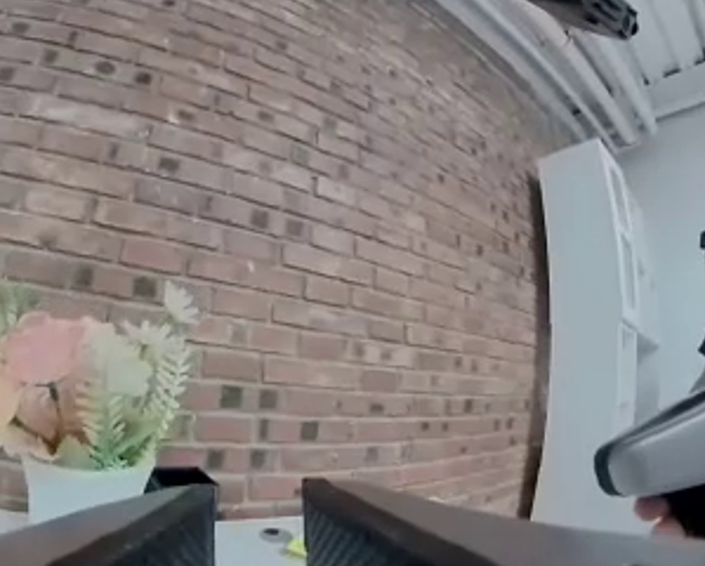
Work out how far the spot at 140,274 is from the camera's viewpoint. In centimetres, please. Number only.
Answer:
52.3
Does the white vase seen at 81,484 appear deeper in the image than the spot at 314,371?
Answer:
nope
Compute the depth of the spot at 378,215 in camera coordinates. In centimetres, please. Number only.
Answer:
88.1
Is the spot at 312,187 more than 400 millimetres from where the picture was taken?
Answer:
yep
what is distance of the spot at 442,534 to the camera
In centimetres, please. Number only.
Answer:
7.1
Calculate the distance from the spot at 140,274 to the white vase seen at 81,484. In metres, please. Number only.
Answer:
0.469
